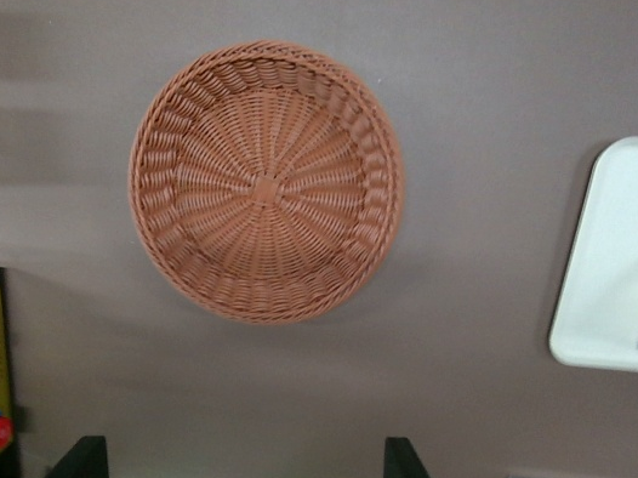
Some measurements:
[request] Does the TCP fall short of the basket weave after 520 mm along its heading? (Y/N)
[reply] N
